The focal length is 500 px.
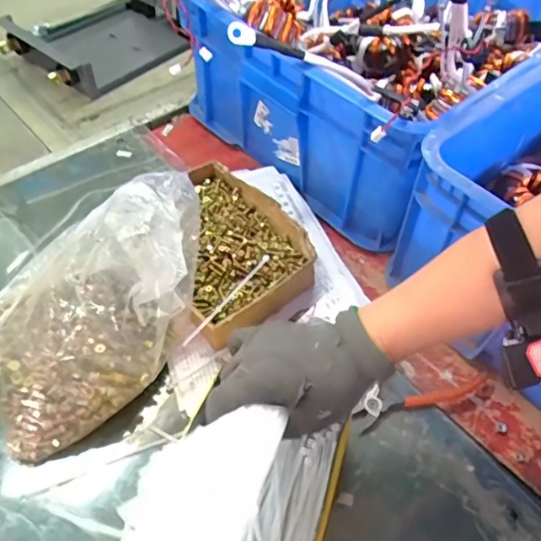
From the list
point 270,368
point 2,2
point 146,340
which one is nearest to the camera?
point 270,368

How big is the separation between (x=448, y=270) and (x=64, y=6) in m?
0.953

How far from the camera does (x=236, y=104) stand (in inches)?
27.46

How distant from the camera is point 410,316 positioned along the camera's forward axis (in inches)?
13.58

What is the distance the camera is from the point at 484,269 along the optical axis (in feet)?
1.052

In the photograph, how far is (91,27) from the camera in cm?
91.2

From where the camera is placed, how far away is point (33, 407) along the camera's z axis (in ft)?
1.430

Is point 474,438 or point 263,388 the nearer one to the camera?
point 263,388

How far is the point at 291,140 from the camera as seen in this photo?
2.120 feet

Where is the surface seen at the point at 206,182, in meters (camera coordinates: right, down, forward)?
(-0.081, -0.113, 0.641)

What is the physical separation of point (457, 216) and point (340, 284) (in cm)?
16.4

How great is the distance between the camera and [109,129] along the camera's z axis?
75.6cm

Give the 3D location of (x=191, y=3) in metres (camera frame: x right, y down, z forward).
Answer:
(-0.099, -0.336, 0.626)

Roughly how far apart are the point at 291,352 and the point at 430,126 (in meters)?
0.269

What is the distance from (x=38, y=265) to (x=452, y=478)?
42.5 centimetres

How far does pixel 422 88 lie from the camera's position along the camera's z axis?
0.685 meters

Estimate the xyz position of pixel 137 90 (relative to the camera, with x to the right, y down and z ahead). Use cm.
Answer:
(-22.0, -29.9, 83.1)

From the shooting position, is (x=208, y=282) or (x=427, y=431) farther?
(x=208, y=282)

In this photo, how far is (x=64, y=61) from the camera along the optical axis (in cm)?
74.5

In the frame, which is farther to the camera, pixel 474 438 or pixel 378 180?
pixel 378 180

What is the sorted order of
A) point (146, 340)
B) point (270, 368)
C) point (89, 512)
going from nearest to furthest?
point (270, 368) → point (89, 512) → point (146, 340)

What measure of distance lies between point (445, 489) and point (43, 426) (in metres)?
0.360

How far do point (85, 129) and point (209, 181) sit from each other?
25.7cm
